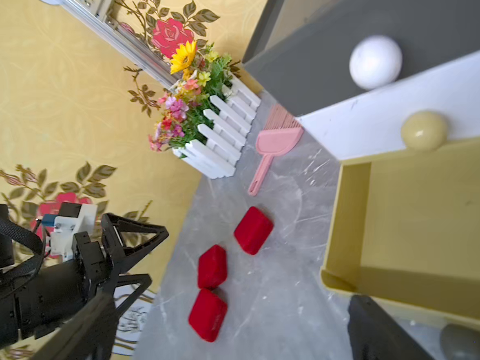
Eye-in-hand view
Is the yellowish knob inside a full-height crop that spans from the image's right edge to the gripper? Answer in JSON.
Answer: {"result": "yes"}
If the yellowish knob is the target, which direction of camera turn would correct the aim, right or left? Answer in JSON.
Answer: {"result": "right"}
